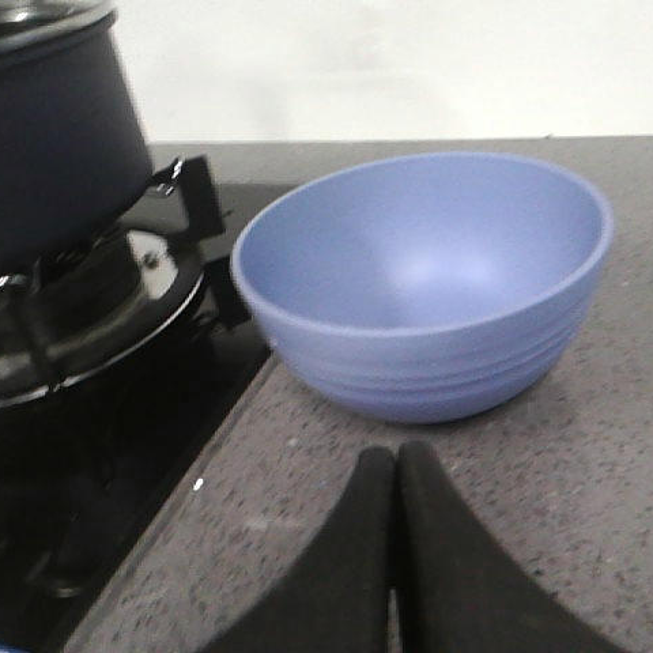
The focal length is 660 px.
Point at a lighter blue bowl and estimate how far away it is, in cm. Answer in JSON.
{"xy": [421, 285], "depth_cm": 33.3}
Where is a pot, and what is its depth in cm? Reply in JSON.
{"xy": [56, 162], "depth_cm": 28.6}
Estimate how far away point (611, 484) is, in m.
0.238
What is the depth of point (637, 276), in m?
0.347
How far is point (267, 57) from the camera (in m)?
0.554
